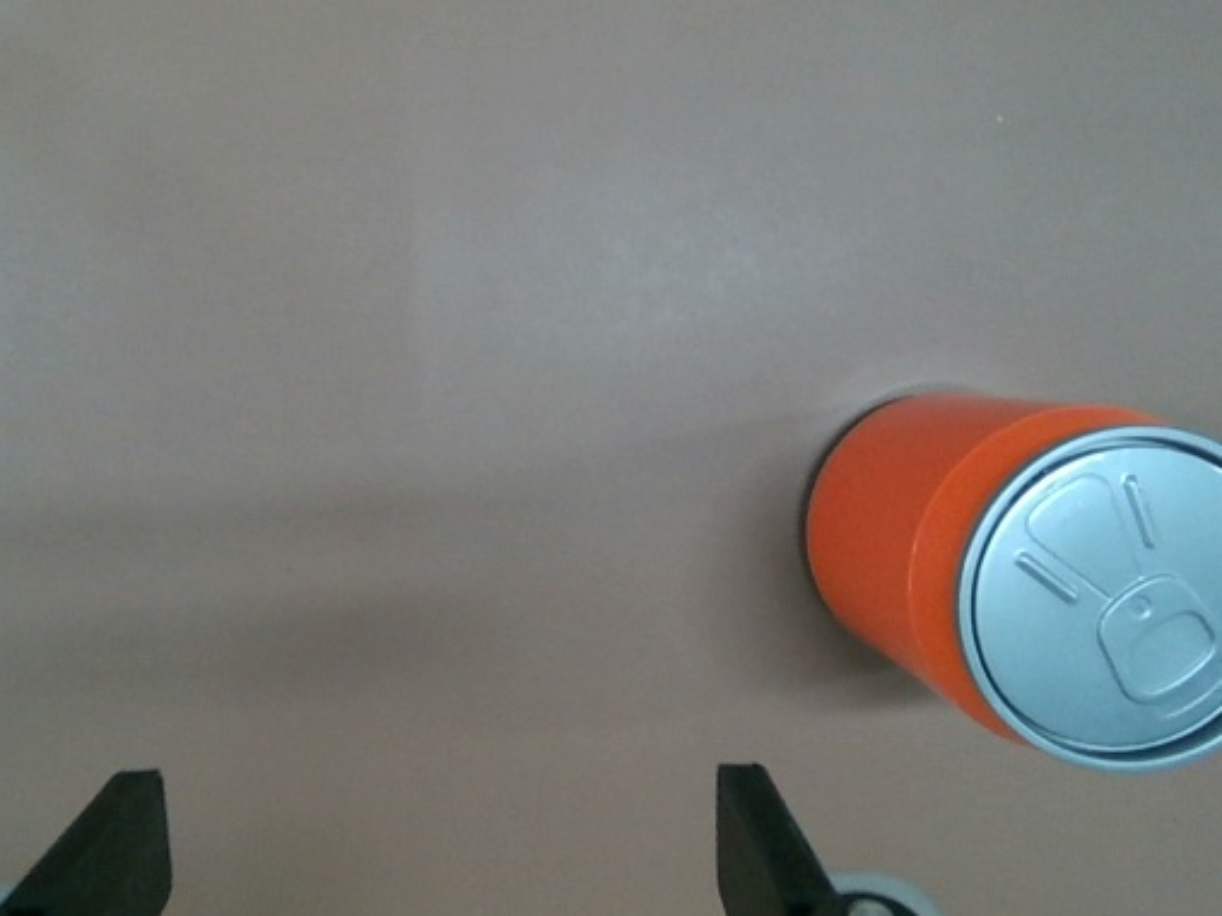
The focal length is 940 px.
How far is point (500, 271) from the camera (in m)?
0.621
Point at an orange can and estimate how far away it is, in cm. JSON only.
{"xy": [1059, 562], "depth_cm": 43.5}
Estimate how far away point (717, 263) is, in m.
0.620
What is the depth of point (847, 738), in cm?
65.2
